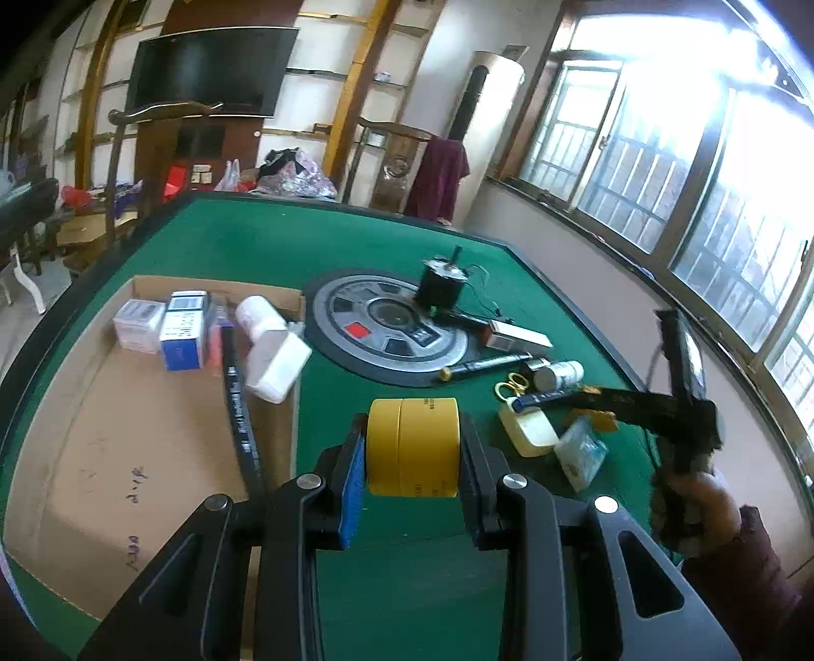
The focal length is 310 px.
A laser rangefinder at the camera fires one pulse that strikes both the white bottle at column 260, row 317 and the yellow tape roll. Does the reflection off the white bottle at column 260, row 317 come back later? Return JSON.
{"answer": "yes"}
To slide the white bottle at column 260, row 317 until it touches the yellow tape roll, which way, left or right, must the white bottle at column 260, row 317 be pushed as seen in the image? Return JSON.
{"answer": "right"}
Taking error as where the robot ended minus where it should be, in image x increasing rightward: if it should be at the round grey disc but ended at the white bottle at column 260, row 317, is the error negative or positive? Return JSON.
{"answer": "negative"}
